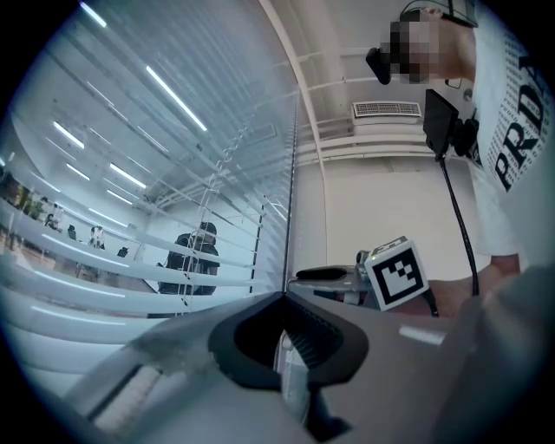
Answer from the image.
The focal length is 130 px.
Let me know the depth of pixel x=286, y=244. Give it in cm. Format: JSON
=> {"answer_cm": 24}
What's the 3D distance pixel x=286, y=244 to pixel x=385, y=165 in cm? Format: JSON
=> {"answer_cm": 239}
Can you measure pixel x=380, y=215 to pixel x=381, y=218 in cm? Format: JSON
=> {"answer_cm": 4}
